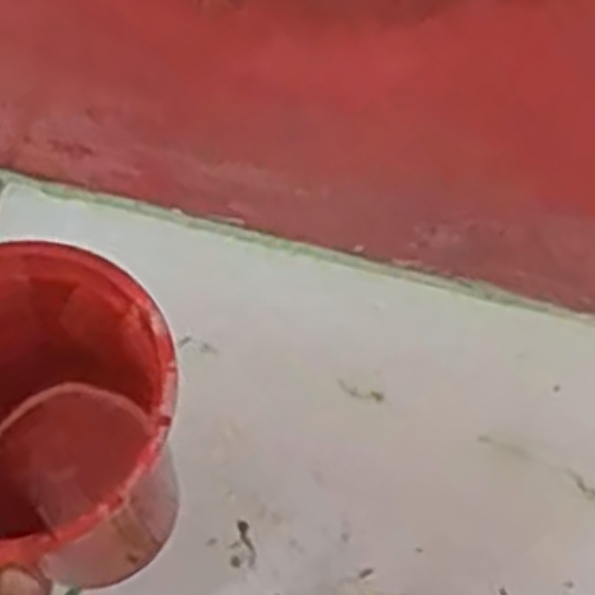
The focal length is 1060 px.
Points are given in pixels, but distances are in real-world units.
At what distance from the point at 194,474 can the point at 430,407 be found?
0.139 m

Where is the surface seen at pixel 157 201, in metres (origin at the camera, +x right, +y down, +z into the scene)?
(-0.084, -0.058, 0.650)

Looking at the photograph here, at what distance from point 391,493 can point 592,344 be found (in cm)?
14.7

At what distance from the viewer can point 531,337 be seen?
2.074 ft

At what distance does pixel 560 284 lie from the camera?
601mm

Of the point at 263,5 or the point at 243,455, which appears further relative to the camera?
the point at 243,455

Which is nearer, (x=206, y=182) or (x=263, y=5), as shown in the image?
(x=263, y=5)

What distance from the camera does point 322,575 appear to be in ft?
1.978

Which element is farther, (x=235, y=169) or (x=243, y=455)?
(x=243, y=455)

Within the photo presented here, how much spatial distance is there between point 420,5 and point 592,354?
325 mm

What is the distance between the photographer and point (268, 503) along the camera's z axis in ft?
2.019

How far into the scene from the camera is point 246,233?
2.137 ft

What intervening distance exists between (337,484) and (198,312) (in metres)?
0.130

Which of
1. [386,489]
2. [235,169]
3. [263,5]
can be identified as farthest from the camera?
[386,489]

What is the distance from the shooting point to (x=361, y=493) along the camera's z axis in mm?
615

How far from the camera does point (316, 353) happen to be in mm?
636

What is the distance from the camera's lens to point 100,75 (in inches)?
19.46

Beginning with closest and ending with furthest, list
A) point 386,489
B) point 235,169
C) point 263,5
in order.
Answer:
1. point 263,5
2. point 235,169
3. point 386,489

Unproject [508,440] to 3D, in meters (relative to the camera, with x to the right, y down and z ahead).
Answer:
(0.122, 0.083, 0.621)

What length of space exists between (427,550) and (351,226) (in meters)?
0.184

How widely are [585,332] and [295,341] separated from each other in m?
0.173

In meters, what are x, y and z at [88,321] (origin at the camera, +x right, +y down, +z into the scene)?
(-0.066, 0.007, 0.350)

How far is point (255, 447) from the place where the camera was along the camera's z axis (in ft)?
2.046
